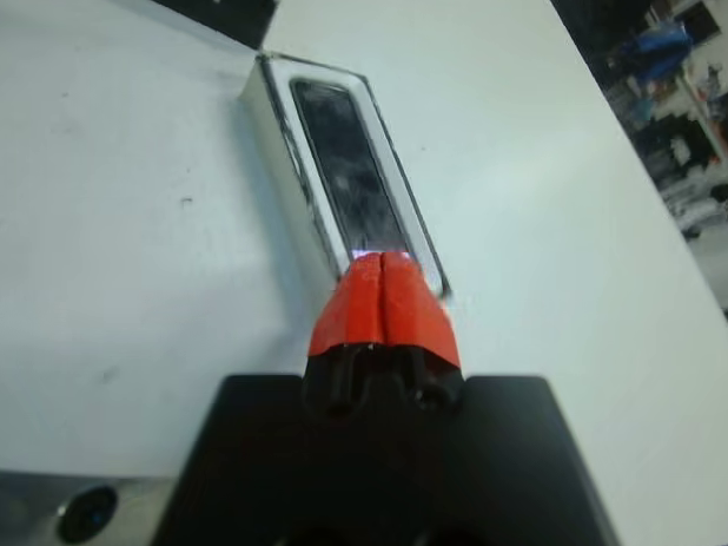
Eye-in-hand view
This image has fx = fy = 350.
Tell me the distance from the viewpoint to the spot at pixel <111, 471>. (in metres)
0.074 meters, roughly.
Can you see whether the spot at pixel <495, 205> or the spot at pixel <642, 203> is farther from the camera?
The more distant is the spot at pixel <642, 203>.
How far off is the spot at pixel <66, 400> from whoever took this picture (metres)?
The camera is 0.075 meters from the spot at pixel <66, 400>.
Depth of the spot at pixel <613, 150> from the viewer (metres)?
Roughly 0.351 meters.
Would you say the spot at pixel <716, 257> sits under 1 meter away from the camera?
no
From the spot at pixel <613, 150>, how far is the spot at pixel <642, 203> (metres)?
Straight line: 0.062 meters.
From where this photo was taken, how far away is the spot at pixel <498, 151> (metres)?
Roughly 0.221 meters from the viewpoint.
